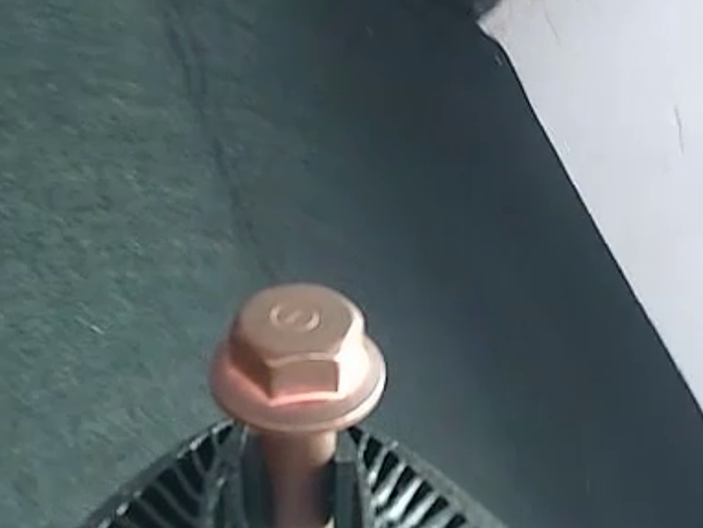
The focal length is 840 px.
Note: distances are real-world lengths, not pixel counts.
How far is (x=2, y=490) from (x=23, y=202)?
112mm

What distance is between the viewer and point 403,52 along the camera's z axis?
614mm

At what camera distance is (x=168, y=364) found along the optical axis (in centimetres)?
31.5

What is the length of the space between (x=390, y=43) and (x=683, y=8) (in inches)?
9.31

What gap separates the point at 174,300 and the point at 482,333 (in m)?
0.205

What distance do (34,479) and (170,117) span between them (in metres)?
0.193

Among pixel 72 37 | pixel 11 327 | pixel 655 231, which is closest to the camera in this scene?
pixel 11 327

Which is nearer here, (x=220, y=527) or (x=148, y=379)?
(x=220, y=527)

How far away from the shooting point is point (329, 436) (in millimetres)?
119

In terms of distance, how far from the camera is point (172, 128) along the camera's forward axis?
0.392 m

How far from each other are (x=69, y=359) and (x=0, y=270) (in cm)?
3.8

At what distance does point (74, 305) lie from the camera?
0.302 m

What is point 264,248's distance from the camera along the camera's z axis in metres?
0.389

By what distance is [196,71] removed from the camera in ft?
1.408

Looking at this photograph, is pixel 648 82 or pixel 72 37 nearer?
pixel 72 37

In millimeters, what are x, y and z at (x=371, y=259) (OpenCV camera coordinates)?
(11, -2, 443)

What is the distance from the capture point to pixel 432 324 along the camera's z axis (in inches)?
17.65

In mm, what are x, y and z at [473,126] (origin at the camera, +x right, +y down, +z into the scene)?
(90, -102, 628)

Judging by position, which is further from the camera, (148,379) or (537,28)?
(537,28)

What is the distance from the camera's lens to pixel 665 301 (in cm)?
65.2

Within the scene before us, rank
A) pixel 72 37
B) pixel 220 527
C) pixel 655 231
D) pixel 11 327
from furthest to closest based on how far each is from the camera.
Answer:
1. pixel 655 231
2. pixel 72 37
3. pixel 11 327
4. pixel 220 527

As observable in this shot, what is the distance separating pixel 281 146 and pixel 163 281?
5.20 inches

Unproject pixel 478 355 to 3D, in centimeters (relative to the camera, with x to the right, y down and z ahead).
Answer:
(7.1, 5.1, 46.1)
